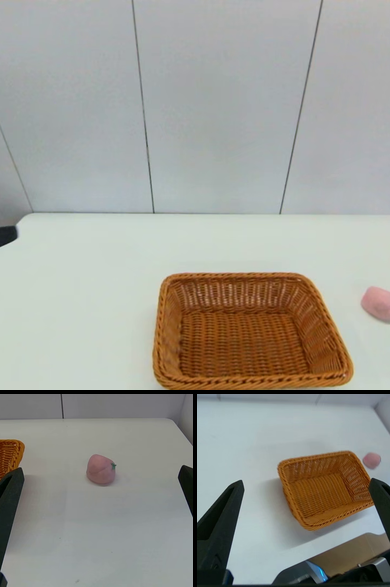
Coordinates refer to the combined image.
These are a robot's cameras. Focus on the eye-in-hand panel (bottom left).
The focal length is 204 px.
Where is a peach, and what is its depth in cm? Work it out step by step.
Pixel: (101, 469)
Opposite edges: (87, 467), (115, 473)
Size in the image = √((115 − 87)² + (473 − 467)²) = 29 px
Real size ≈ 5.5 cm
Distance from the camera = focal length × real size / size in the image = 204 × 5.5 / 29 = 38.7 cm
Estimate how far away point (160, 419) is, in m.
0.638
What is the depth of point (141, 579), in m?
0.251
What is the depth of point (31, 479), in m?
0.415
